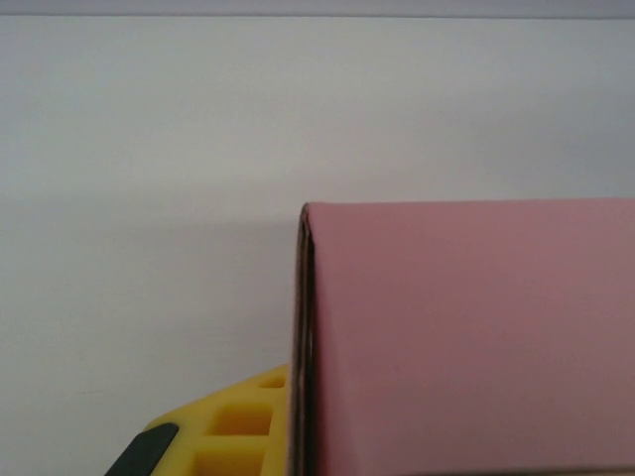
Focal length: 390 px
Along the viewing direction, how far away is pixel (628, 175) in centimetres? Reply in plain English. The distance from the camera to pixel (628, 175) comes out to 32.1 cm.
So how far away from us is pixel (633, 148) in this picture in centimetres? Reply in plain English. Looking through the camera, pixel (633, 148) is about 34.3 cm away.
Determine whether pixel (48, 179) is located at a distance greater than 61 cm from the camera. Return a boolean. False
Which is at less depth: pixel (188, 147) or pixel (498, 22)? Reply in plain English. Of the two, pixel (188, 147) and pixel (498, 22), the one nearest the camera is pixel (188, 147).
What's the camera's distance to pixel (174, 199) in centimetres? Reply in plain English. The range from the camera to pixel (174, 199) is 25.9 cm.
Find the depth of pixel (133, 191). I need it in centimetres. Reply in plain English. By my estimate, pixel (133, 191) is 26.0 cm from the camera.
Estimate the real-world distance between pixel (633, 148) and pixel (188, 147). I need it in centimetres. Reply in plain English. Pixel (633, 148) and pixel (188, 147) are 38.2 cm apart.
